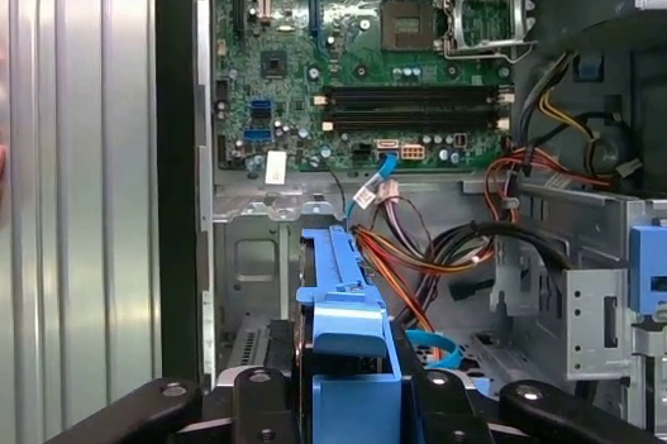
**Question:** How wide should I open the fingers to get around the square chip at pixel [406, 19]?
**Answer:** ~41 mm

